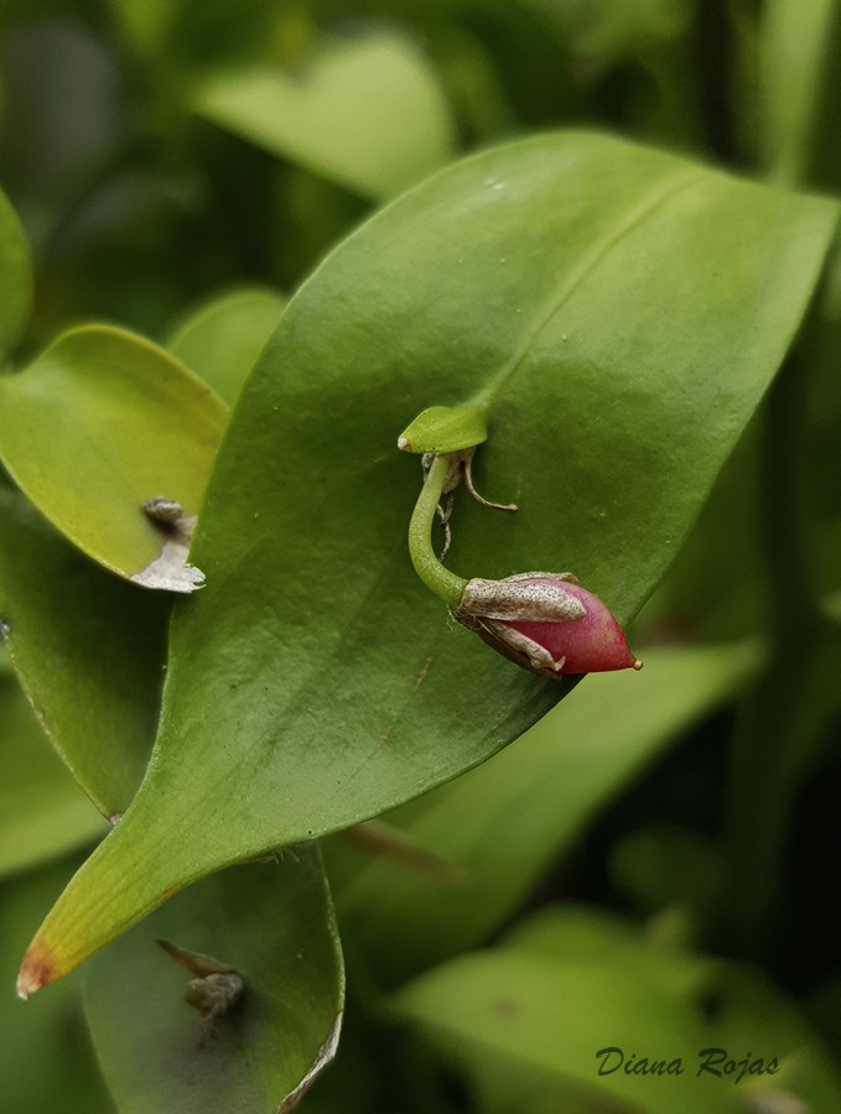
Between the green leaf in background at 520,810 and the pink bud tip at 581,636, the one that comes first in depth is the pink bud tip.
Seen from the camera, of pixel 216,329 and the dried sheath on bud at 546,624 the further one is pixel 216,329.
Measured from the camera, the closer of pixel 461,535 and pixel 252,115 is pixel 461,535.
